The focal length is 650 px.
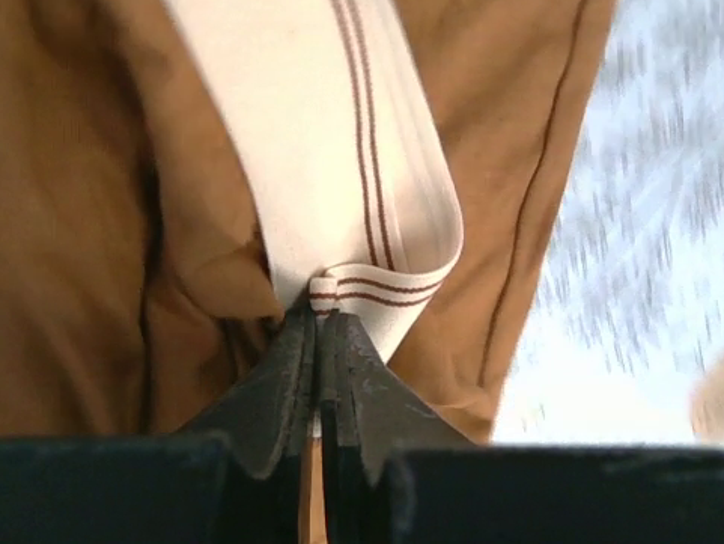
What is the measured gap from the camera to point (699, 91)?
180 millimetres

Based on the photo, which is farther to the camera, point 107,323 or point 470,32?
point 470,32

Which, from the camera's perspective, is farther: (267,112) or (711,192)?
(711,192)

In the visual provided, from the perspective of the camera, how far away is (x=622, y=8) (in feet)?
0.53

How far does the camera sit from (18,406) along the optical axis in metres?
0.11

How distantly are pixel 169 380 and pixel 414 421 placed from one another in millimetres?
64

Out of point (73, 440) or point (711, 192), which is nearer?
point (73, 440)

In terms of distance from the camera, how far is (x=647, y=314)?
20.4 cm

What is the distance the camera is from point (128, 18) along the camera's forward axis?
4.49 inches

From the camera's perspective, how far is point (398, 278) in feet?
0.48

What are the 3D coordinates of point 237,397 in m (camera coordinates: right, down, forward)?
(-0.018, 0.018, 0.091)

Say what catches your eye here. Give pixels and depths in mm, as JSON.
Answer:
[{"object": "brown cloth", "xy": [73, 180], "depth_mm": 115}, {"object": "waistband", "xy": [358, 285], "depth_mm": 144}]

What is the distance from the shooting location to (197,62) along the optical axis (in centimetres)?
12.3

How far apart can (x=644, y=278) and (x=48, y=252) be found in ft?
0.54

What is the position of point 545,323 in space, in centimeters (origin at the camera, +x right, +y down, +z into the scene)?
(5.3, 1.5, 19.0)

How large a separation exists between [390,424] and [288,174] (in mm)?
69

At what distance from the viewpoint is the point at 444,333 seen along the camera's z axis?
0.17m

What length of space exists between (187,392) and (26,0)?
79mm
